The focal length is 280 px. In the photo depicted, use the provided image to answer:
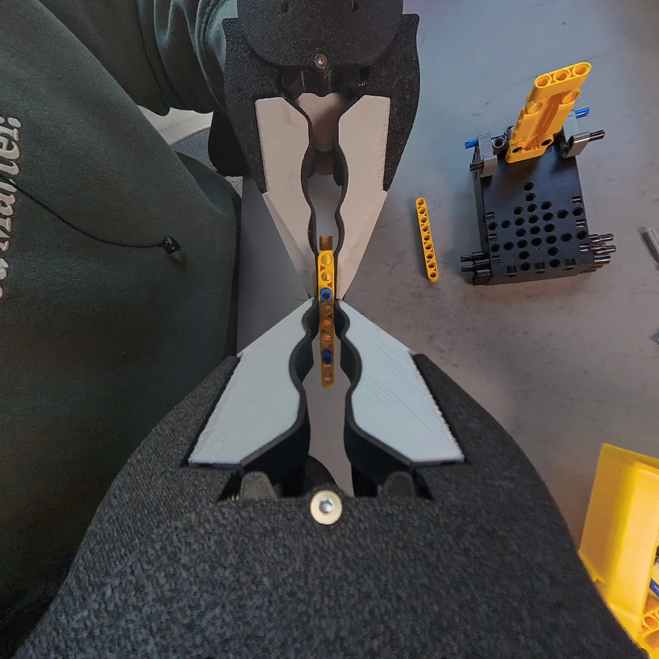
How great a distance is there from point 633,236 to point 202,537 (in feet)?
0.93

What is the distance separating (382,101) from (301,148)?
0.143 feet

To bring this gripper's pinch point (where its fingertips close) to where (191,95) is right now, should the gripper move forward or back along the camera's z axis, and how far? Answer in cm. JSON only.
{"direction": "forward", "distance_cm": 13.6}

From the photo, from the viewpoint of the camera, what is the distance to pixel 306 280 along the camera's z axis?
0.16m

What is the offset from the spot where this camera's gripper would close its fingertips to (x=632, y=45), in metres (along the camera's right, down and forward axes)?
(0.219, -0.191, 0.048)

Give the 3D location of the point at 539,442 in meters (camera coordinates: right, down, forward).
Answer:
(0.143, 0.077, 0.189)

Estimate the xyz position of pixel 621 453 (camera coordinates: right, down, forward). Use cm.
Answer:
(15.0, 6.4, 14.2)

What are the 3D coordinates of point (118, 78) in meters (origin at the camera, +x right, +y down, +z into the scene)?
(-0.206, -0.245, 0.270)

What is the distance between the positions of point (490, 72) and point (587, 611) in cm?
33.6

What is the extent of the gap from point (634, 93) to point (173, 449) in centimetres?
34.6

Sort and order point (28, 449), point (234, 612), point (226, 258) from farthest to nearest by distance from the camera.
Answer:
point (226, 258)
point (28, 449)
point (234, 612)

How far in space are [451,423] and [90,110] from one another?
31.2cm

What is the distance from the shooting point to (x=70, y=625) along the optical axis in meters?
0.04

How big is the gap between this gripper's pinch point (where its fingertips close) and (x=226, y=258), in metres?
0.18

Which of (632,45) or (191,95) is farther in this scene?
(191,95)

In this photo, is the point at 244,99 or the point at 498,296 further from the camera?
the point at 498,296

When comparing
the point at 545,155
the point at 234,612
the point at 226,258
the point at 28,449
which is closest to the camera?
the point at 234,612

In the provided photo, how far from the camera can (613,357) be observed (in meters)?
0.18

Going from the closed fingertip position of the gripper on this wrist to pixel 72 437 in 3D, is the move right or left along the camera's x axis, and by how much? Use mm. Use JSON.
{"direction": "left", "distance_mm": 164}

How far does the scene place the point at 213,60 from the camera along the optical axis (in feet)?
0.75

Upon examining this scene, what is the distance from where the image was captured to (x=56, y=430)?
16.9 centimetres

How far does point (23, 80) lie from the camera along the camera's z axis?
0.17m

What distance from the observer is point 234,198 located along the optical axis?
12.68 inches

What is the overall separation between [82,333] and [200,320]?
8.6 cm

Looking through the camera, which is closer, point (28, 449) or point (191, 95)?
point (28, 449)

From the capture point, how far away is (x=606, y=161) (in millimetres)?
197

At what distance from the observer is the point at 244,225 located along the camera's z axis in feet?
0.99
